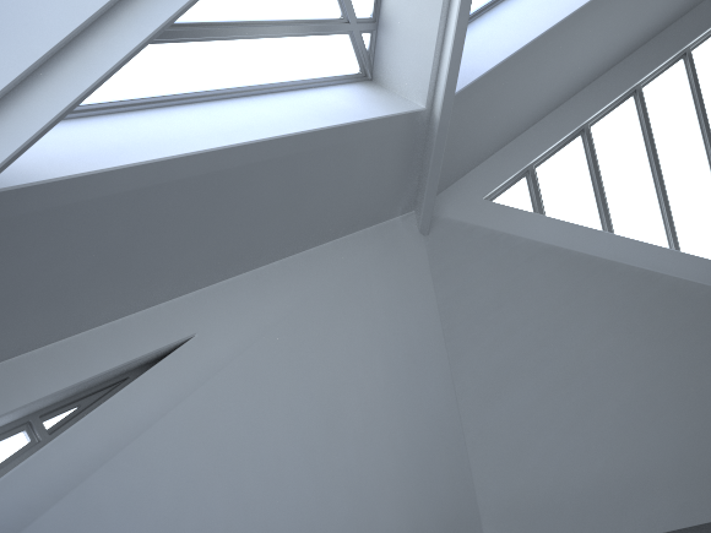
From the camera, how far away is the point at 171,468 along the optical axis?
38.2 feet

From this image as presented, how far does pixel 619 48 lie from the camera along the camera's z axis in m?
19.6

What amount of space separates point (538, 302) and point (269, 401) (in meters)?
6.50

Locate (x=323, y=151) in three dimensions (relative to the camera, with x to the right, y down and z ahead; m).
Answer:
(-0.41, -1.48, 14.23)

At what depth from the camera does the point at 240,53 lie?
1362 centimetres

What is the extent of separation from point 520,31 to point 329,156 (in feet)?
16.1

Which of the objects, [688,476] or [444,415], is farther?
[688,476]

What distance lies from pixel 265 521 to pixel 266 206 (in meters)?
3.85

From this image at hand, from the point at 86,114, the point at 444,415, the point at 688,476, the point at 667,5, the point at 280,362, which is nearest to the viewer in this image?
the point at 86,114

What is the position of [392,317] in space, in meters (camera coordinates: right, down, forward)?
(0.57, 0.78, 16.47)

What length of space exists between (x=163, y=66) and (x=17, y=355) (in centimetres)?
368

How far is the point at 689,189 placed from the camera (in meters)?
20.3

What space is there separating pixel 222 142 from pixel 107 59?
2.99 meters

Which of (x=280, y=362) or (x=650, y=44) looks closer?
(x=280, y=362)

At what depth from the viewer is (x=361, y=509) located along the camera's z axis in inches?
565

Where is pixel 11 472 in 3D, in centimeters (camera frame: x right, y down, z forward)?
(-315, 190, 1013)

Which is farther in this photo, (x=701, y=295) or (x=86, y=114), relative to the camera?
(x=701, y=295)

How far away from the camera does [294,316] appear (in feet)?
47.1

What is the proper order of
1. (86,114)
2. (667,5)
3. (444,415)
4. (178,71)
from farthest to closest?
(667,5) → (444,415) → (178,71) → (86,114)

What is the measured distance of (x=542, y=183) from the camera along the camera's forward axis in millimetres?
19576

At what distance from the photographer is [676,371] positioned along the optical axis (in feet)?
60.8

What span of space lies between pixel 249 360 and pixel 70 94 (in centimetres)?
494

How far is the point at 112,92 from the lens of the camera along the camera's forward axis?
11932mm
